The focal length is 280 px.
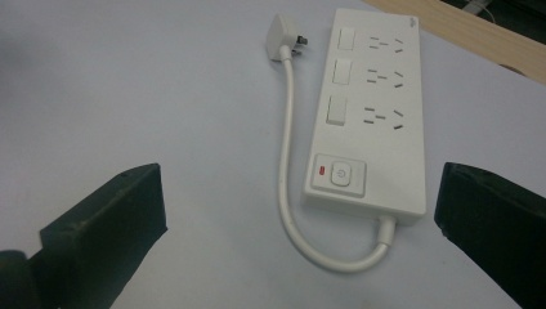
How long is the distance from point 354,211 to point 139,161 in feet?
0.598

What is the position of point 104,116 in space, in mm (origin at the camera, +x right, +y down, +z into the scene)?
(-160, -36, 266)

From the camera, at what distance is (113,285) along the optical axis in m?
0.067

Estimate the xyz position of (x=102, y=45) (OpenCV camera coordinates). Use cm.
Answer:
(-19.3, -12.3, 31.5)

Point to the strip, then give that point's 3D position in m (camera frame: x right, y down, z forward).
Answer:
(370, 110), at (0.080, -0.036, 0.230)

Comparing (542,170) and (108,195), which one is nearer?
(108,195)

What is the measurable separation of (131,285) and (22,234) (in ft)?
0.327

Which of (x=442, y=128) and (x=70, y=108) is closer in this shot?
(x=442, y=128)

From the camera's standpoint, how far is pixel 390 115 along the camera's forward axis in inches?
8.94

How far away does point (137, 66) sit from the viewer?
0.298 m

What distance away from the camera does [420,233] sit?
20.5 cm

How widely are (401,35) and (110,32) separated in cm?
32.1

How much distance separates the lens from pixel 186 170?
236 millimetres

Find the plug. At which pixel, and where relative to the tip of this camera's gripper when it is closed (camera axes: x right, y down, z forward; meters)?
(283, 30), offset (0.002, -0.124, 0.153)

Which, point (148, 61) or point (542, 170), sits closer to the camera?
point (542, 170)

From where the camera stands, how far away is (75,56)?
12.13 inches

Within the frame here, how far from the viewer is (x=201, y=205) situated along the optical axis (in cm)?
22.1

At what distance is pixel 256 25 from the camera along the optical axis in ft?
1.066

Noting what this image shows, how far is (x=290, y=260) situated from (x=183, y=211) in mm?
90
